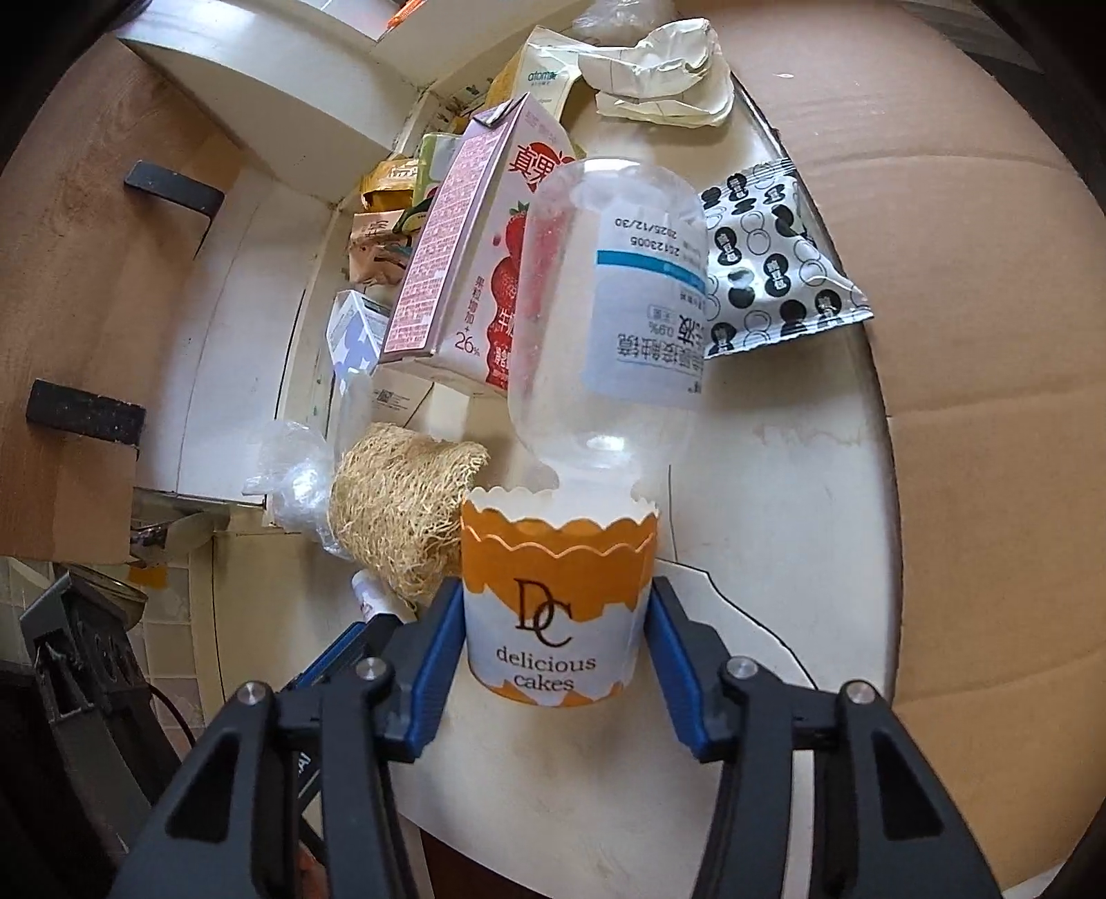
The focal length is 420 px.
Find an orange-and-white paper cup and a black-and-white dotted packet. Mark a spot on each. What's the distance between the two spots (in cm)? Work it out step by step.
Orange-and-white paper cup: pixel (554, 566), depth ≈ 8.7 cm
Black-and-white dotted packet: pixel (773, 288), depth ≈ 10.1 cm
Gap across the image ≈ 9.6 cm
Depth gap = 10.1 - 8.7 = 1.4 cm
Straight-line distance = sqrt(gap across the image^2 + depth gap^2) = sqrt(9.6^2 + 1.4^2) = 9.7 cm
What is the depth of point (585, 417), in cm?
9.7
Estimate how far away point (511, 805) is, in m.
0.146
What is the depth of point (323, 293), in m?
0.271
